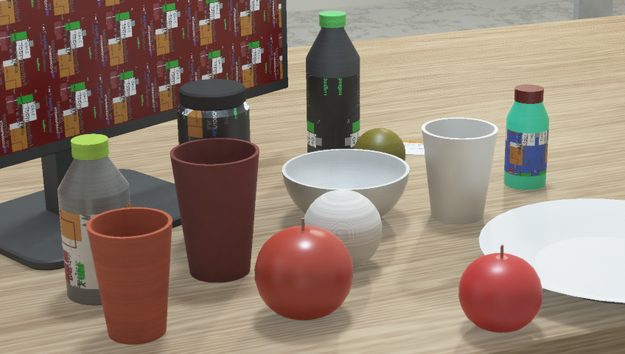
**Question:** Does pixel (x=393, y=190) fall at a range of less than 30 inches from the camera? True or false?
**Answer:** false

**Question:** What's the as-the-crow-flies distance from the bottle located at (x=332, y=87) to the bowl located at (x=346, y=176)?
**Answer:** 5.5 inches

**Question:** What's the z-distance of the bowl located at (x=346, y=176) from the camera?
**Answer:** 45.9 inches

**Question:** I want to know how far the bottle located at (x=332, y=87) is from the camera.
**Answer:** 49.7 inches

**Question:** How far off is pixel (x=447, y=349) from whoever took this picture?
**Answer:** 33.9 inches

